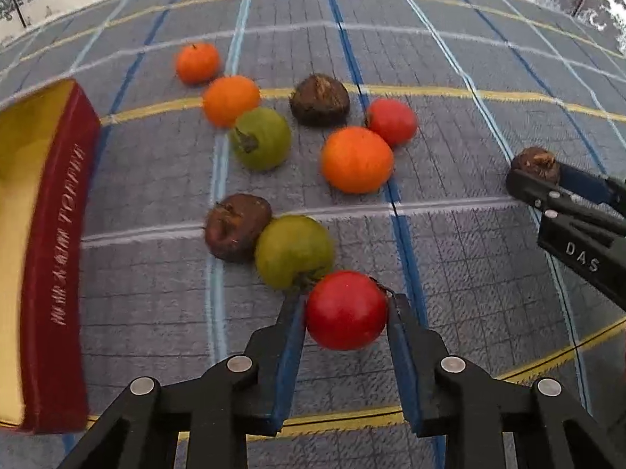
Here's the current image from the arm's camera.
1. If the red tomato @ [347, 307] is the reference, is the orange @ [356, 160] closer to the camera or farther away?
Farther.
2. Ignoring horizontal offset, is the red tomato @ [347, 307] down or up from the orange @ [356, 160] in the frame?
Down.
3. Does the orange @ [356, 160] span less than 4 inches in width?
Yes.
